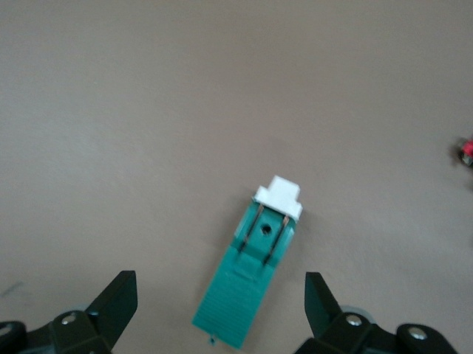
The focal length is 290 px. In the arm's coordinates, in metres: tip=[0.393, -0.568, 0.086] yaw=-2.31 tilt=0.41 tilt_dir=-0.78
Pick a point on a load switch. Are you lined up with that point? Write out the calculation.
Load switch: at (250, 279)
Going straight down, the gripper lands at: (224, 284)
Offset right in the image ≈ 0.021 m
Offset up in the image ≈ 0.004 m
Image right, in the arm's axes = (cos(yaw), sin(yaw)) = (cos(-2.31), sin(-2.31)) = (-0.674, -0.739)
Image up, in the arm's axes = (-sin(yaw), cos(yaw)) = (0.739, -0.674)
Move = offset right · image right + offset up · image up = 0.021 · (-0.674, -0.739) + 0.004 · (0.739, -0.674) = (-0.011, -0.018) m
New position = tip + move = (0.393, -0.568) + (-0.011, -0.018) = (0.382, -0.586) m
Length of the move = √((-0.011)² + (-0.018)²) = 0.021 m
Lined up (within 0.02 m)? 0.021 ≥ 0.02, so no
